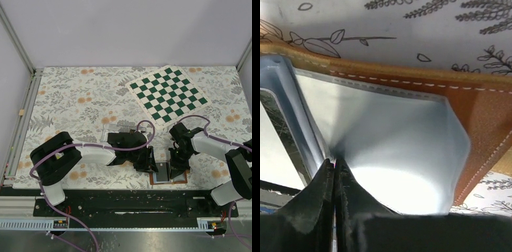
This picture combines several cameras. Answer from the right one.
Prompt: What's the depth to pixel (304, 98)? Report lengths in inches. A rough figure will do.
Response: About 4 inches.

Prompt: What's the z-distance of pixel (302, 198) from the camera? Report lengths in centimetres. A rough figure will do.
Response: About 9 centimetres.

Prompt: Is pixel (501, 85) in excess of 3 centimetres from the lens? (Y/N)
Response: Y.

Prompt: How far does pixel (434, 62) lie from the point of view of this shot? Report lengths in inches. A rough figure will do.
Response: About 3 inches.

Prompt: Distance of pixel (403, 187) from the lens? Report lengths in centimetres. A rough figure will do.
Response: About 14 centimetres.

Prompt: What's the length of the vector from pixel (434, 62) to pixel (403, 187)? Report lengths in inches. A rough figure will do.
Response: About 3 inches.

